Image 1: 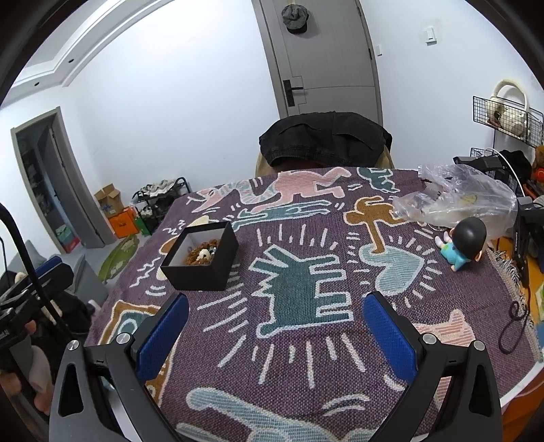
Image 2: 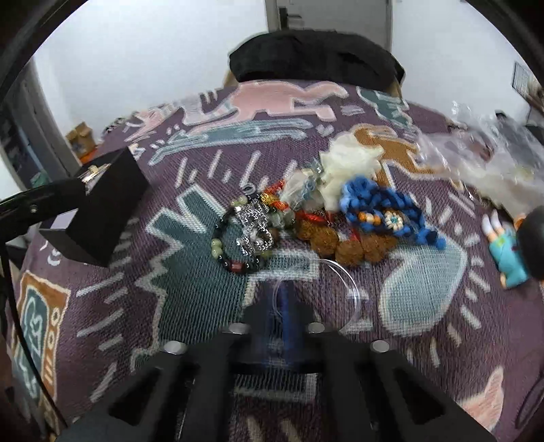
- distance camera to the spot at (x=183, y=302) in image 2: 0.131 m.
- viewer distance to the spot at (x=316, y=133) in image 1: 0.693 m.
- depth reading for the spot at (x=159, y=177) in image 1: 1.884 m.
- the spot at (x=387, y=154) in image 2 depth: 0.212 m.
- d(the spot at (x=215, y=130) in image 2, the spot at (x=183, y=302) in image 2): 0.254 m.
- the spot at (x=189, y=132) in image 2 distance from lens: 0.292 m.
